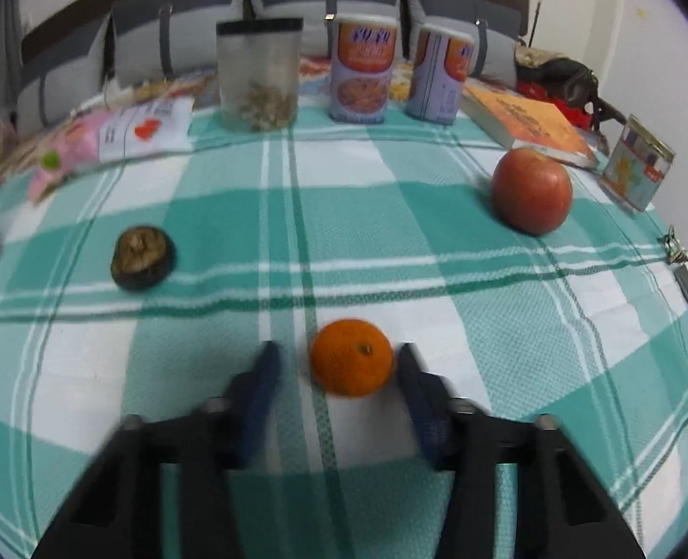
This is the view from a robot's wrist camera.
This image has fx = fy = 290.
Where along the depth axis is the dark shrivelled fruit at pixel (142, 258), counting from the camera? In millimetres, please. roughly 127 mm
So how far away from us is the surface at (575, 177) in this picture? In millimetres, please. roughly 276 mm
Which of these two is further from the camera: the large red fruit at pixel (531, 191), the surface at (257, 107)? the surface at (257, 107)
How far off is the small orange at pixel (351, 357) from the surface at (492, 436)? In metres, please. roughly 0.057 m
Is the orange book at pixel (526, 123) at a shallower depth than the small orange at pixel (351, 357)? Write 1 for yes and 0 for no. 0
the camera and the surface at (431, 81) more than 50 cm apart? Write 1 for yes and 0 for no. 0
